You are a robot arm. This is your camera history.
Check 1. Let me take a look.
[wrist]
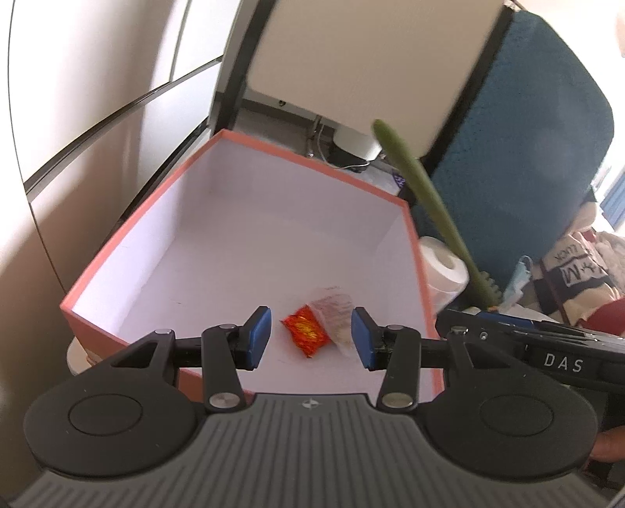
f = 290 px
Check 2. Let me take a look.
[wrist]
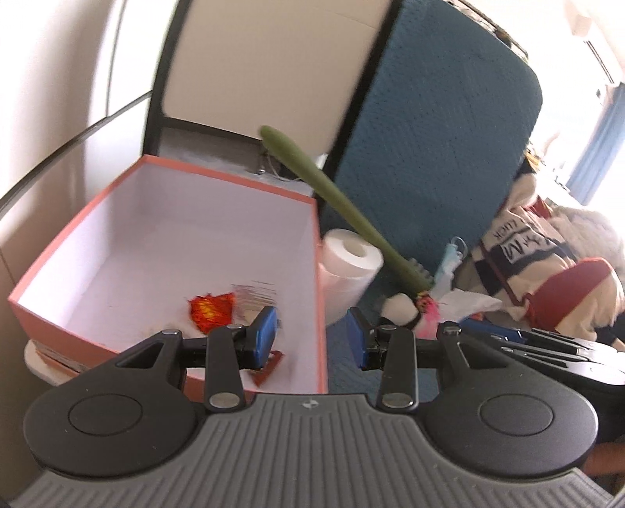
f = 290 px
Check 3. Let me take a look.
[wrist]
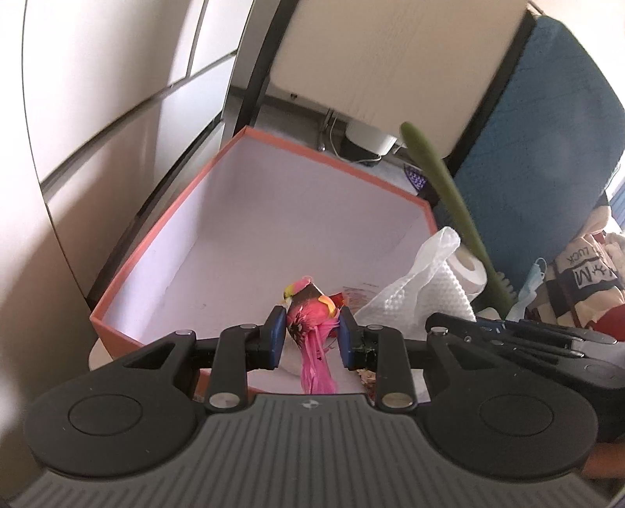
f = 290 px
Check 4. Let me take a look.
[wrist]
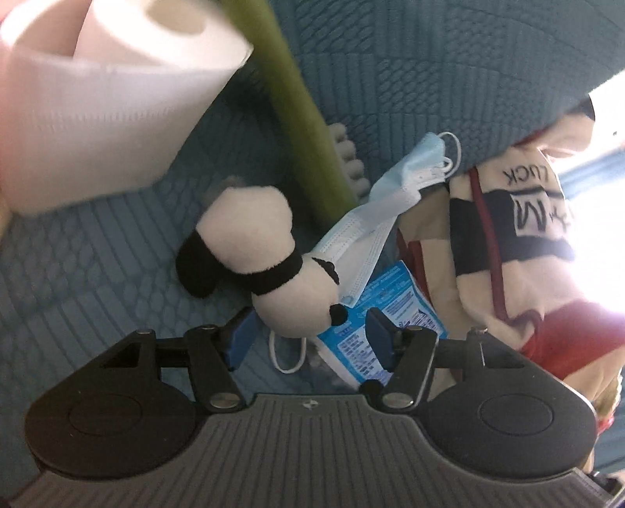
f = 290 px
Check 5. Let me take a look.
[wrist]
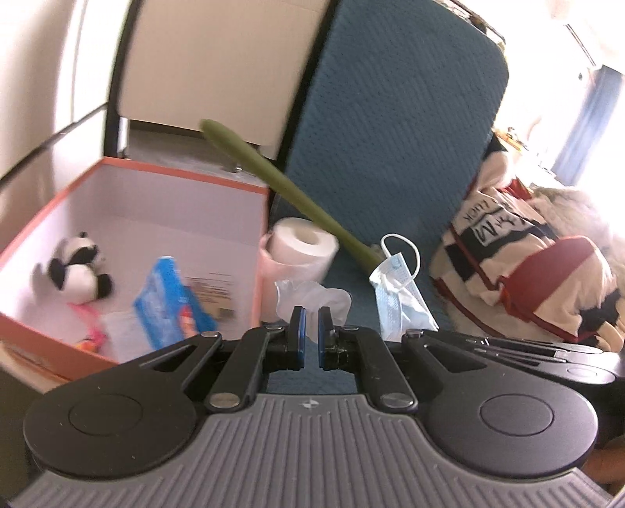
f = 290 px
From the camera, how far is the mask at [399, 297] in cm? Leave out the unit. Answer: 22.3
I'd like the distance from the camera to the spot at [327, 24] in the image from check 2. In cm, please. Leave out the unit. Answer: 35.3
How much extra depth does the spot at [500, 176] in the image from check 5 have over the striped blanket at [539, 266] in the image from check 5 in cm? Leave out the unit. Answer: 11.3
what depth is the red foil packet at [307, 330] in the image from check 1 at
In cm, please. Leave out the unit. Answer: 33.2
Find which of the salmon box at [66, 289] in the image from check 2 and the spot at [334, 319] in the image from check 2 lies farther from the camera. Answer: spot at [334, 319] in the image from check 2
